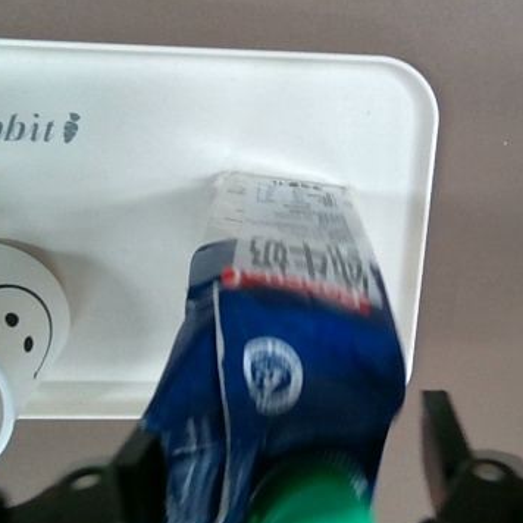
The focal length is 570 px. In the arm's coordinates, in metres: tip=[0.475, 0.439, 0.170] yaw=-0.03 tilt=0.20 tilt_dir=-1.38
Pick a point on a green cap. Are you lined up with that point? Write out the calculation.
Green cap: pixel (312, 511)
Spot straight below the gripper: (302, 413)
Offset right in the image ~ 0.003 m
Offset up in the image ~ -0.006 m
Image right, in the arm's axes = (cos(yaw), sin(yaw)) = (cos(-0.03), sin(-0.03)) = (1.000, -0.030)
Image up, in the arm's axes = (-sin(yaw), cos(yaw)) = (0.030, 1.000)
Move = offset right * image right + offset up * image up = 0.003 * (1.000, -0.030) + (-0.006) * (0.030, 1.000) = (0.003, -0.006) m
Target = tip + move = (0.475, 0.439) + (0.003, -0.006) = (0.478, 0.433) m
Distance to move = sqrt(0.003**2 + (-0.006)**2) = 0.007 m
Lined up (within 0.02 m)? 0.007 < 0.02, so yes
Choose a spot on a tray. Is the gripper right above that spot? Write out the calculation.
Tray: pixel (77, 152)
Spot straight below the gripper: (302, 413)
Offset right in the image ~ -0.119 m
Offset up in the image ~ 0.044 m
Image right, in the arm's axes = (cos(yaw), sin(yaw)) = (cos(-0.03), sin(-0.03)) = (1.000, -0.030)
Image up, in the arm's axes = (-sin(yaw), cos(yaw)) = (0.030, 1.000)
Move = offset right * image right + offset up * image up = -0.119 * (1.000, -0.030) + 0.044 * (0.030, 1.000) = (-0.118, 0.048) m
Target = tip + move = (0.475, 0.439) + (-0.118, 0.048) = (0.357, 0.487) m
Distance to move = sqrt((-0.118)**2 + 0.048**2) = 0.127 m
Lined up (within 0.02 m)? 0.127 >= 0.02, so no
